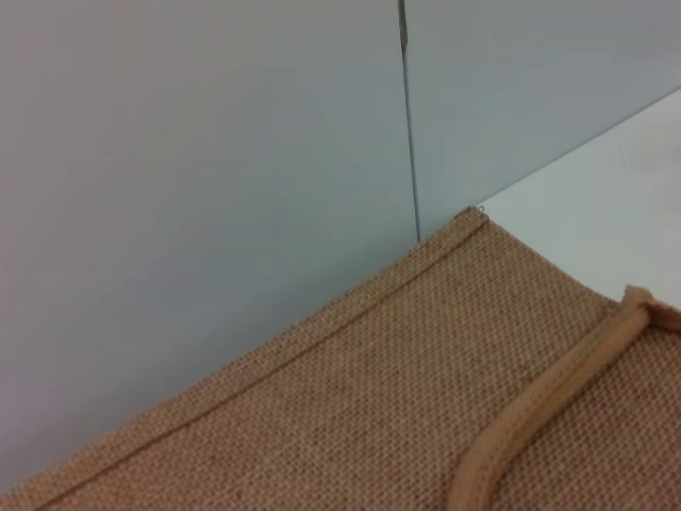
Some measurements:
depth of the spot at pixel (522, 215)	0.414m
estimated depth of the spot at pixel (552, 59)	0.444m
the spot at pixel (211, 275) distance from lens	0.318m
sensor-to-spot at pixel (187, 84) distance	0.275m
